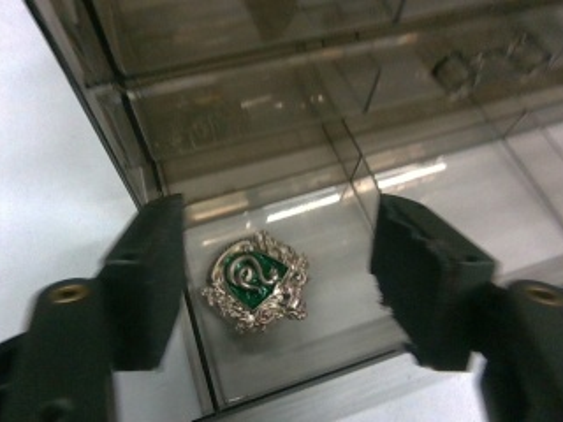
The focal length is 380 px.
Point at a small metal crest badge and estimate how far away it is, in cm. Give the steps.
Location: (259, 271)
Edge pixels: (210, 282), (305, 282)
Apparent span = 305 - 210 = 95 px
Real span ~ 3.5 cm
Distance from the camera = focal length * real span / apparent span = 380 * 3.5 / 95 = 14.0 cm
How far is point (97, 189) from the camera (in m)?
0.164
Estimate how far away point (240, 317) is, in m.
0.133
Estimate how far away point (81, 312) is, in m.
0.062
